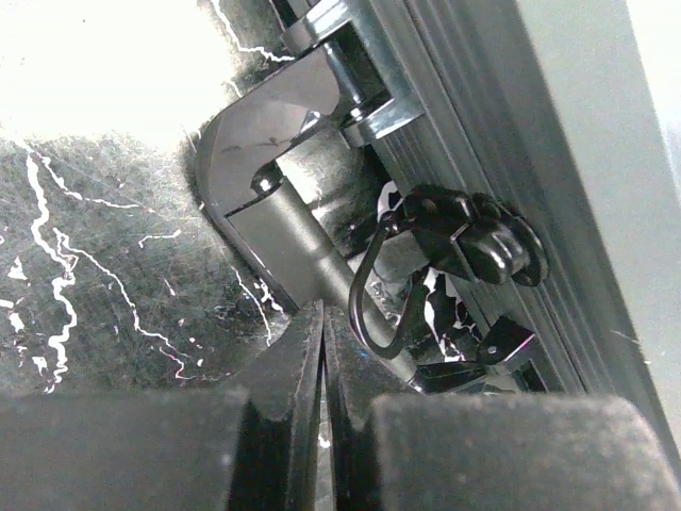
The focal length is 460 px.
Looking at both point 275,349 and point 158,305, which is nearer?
point 275,349

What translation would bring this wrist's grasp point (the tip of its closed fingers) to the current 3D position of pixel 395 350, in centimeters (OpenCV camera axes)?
(2.5, 1.4, 1.2)

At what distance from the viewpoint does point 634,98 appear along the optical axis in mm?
82

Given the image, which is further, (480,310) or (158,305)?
(480,310)

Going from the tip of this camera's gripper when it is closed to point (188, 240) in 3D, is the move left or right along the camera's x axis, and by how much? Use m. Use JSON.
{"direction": "left", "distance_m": 0.043}

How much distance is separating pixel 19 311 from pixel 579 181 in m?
0.151

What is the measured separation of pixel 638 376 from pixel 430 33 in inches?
4.03

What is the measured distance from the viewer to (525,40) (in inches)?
3.12

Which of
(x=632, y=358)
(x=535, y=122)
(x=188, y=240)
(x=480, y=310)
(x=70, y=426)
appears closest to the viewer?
(x=70, y=426)

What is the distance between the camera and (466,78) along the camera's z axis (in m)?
0.098

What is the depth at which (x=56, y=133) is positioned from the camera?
12.7cm

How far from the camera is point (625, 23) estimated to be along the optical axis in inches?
3.01

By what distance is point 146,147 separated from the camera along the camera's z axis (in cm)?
13.8

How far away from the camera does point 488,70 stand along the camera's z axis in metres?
0.091

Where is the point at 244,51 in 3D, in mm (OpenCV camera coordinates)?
(-30, -64, 144)

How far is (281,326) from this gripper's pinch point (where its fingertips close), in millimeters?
27

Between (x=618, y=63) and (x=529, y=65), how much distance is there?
0.014m

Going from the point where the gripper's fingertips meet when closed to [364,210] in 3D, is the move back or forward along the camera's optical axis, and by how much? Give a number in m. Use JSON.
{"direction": "forward", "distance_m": 0.025}

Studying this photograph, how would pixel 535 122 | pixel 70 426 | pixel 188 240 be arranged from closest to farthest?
pixel 70 426 → pixel 535 122 → pixel 188 240

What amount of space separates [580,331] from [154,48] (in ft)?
0.484

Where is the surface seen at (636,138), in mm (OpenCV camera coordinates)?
(55, -22, 86)

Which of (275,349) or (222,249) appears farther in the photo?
(222,249)

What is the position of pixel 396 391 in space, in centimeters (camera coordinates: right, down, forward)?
(0.9, 2.3, 7.8)

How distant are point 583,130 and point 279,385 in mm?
73

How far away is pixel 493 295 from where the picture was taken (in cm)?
16.1

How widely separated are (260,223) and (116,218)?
0.044 metres

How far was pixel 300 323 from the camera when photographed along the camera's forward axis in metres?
0.124
